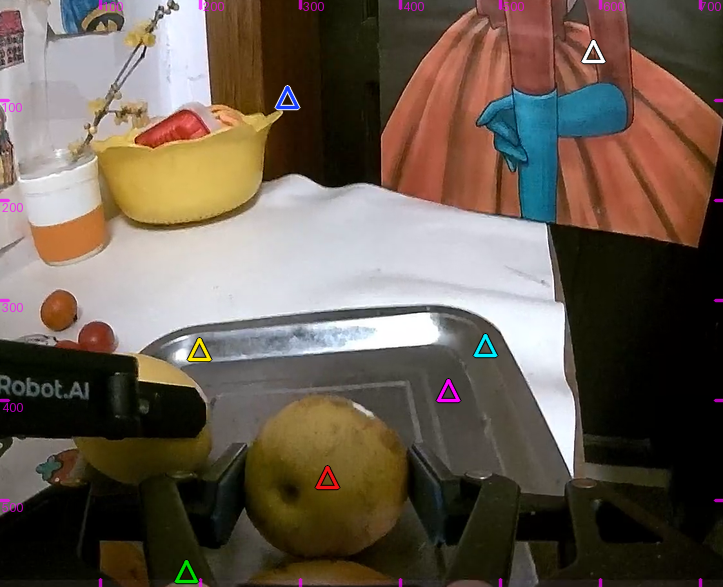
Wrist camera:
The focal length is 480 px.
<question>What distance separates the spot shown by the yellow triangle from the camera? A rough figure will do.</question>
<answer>Roughly 270 millimetres</answer>
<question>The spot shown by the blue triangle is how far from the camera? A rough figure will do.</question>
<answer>Roughly 647 millimetres</answer>
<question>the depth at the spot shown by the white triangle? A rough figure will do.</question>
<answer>Roughly 637 millimetres</answer>
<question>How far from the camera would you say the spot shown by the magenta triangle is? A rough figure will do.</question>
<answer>Roughly 235 millimetres</answer>
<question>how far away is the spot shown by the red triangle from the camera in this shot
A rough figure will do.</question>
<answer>Roughly 108 millimetres</answer>
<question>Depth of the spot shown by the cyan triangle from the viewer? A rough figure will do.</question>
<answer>Roughly 245 millimetres</answer>
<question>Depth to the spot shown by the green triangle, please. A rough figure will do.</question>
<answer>Roughly 56 millimetres</answer>
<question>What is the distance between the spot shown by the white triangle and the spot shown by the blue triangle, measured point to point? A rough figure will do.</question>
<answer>Roughly 488 millimetres</answer>
